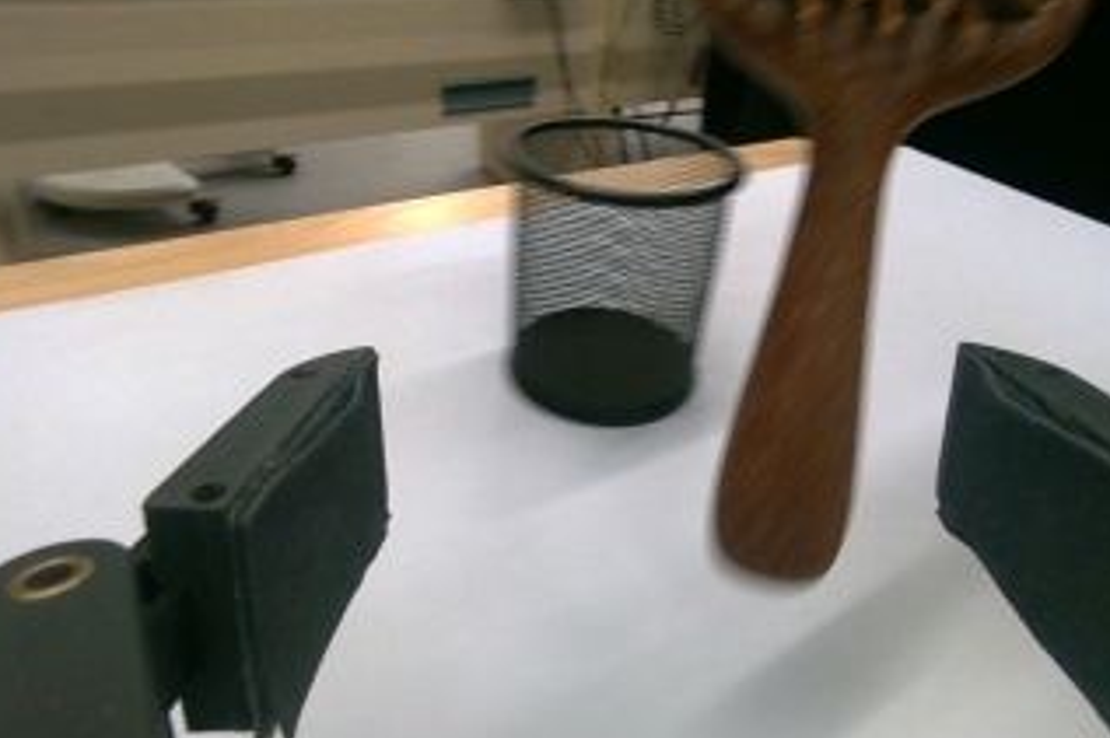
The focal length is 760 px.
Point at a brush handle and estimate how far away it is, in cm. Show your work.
Location: (793, 442)
Edge pixels: (773, 574), (836, 134)
Apparent size = sqrt((836 - 773)^2 + (574 - 134)^2) = 444 px
Real size ≈ 9.4 cm
Depth = focal length * real size / apparent size = 760 * 9.4 / 444 = 16.1 cm
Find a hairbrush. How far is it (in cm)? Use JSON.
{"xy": [887, 22], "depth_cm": 14.9}
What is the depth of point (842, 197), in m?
0.155
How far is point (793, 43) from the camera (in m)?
0.157
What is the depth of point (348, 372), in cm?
9.1
